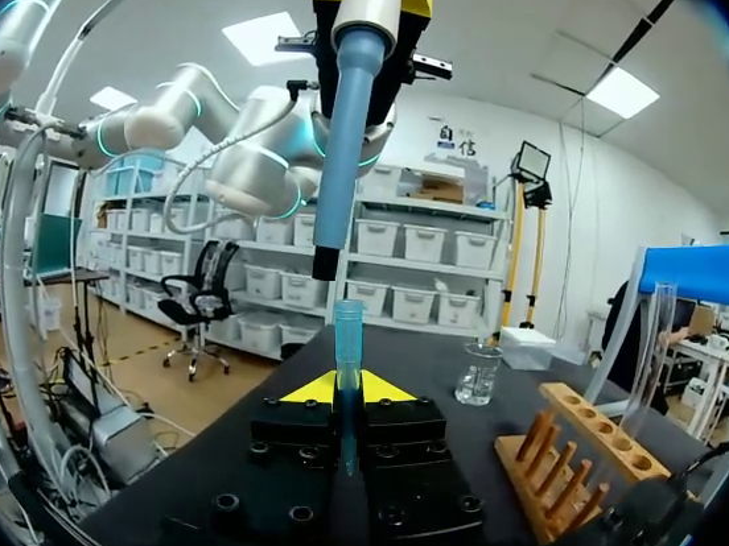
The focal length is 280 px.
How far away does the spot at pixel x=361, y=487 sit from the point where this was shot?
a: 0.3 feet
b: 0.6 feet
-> b
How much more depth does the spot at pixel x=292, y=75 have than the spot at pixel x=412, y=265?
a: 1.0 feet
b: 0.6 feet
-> a
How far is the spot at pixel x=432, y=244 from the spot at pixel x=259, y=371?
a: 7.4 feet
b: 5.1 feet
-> b
